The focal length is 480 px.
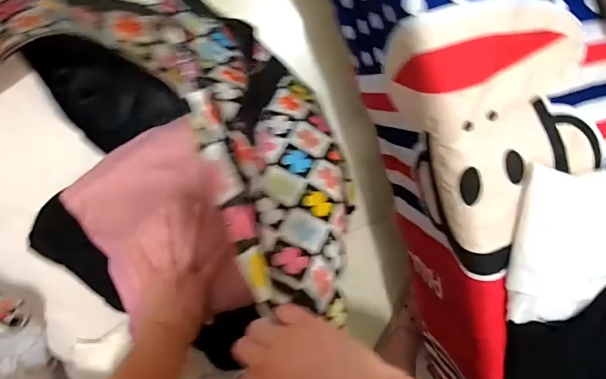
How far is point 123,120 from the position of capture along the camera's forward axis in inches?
22.11

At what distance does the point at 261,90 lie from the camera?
21.24 inches

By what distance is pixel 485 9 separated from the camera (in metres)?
0.424

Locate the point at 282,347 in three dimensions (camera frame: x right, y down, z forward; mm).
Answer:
(-14, 113, 326)

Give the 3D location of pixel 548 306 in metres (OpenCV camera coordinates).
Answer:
(0.277, 0.119, 0.468)

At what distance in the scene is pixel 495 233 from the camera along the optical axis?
47.3 cm

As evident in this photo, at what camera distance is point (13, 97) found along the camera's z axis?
1.539ft

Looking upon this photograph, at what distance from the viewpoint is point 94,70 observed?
0.553 m

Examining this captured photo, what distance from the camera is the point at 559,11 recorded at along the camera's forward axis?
43.7 centimetres

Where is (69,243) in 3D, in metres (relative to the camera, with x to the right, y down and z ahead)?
(-0.274, 0.055, 0.507)

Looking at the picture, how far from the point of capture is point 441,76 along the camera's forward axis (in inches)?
17.15

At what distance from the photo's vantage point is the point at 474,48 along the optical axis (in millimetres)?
432
